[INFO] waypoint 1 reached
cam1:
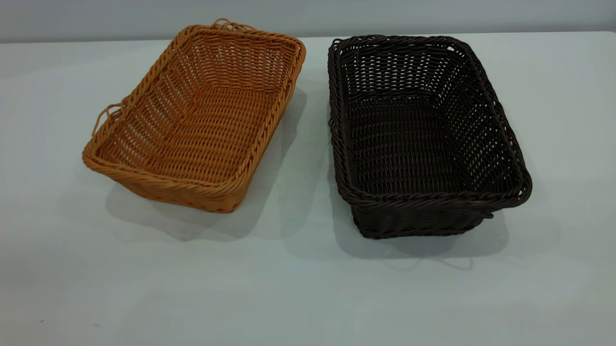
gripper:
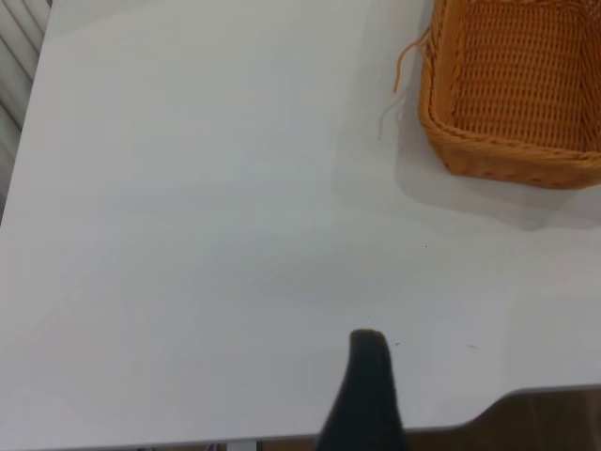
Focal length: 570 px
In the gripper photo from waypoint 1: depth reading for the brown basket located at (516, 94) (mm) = 569
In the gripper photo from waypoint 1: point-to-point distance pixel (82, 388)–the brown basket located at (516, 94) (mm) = 477
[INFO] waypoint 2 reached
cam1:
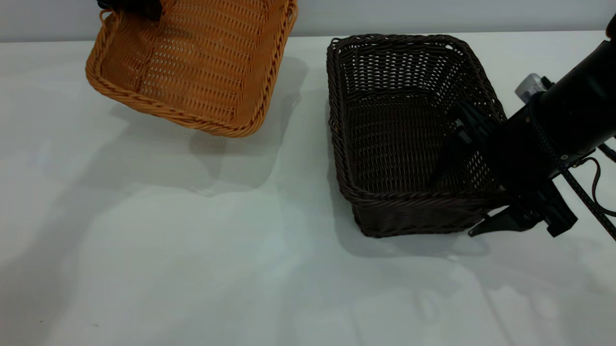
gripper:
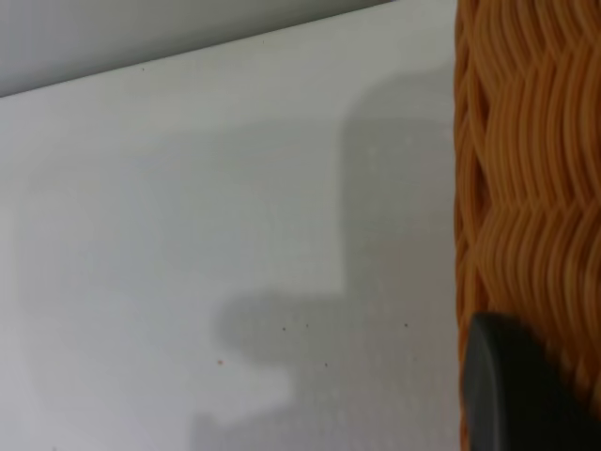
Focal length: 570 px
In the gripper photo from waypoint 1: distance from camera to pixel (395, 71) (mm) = 610
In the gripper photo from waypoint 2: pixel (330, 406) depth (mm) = 277
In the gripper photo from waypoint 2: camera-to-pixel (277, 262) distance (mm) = 302
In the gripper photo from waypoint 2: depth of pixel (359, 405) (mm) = 277
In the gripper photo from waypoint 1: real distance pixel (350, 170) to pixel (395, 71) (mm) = 134
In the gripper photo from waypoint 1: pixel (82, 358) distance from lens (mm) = 475
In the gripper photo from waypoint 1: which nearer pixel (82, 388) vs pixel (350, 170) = pixel (82, 388)
